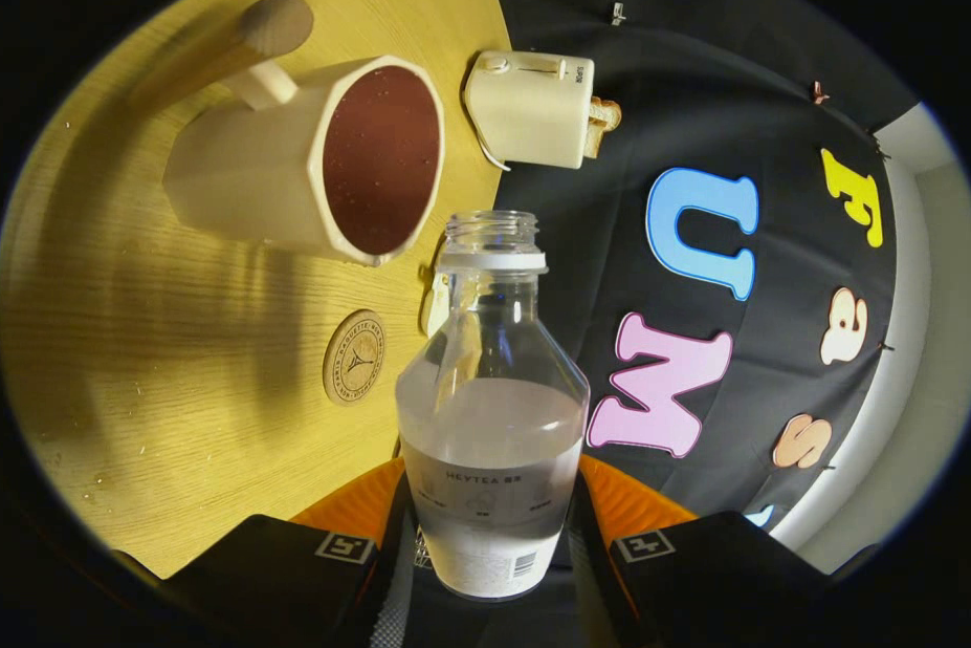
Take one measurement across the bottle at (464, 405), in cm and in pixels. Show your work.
Real span: about 5.6 cm
Opposite edges: (398, 405), (587, 405)
Span in the image = 587 - 398 = 189 px
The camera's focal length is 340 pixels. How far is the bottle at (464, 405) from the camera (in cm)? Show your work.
Distance = focal length * real span / span in the image = 340 * 5.6 / 189 = 10.1 cm
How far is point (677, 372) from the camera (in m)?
0.668
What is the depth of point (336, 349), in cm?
23.2
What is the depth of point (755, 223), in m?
0.612
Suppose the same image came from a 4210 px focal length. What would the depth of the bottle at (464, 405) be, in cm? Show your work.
Distance = focal length * real span / span in the image = 4210 * 5.6 / 189 = 124.7 cm
